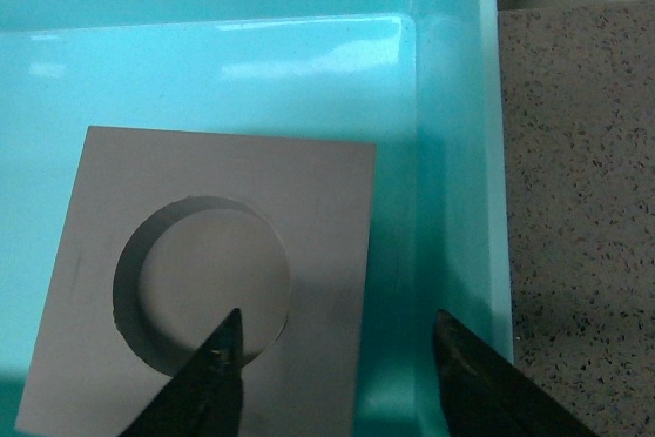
Robot, how far forward along the gripper's axis is the box at pixel (325, 34) from your fingertips?
17.4 centimeters
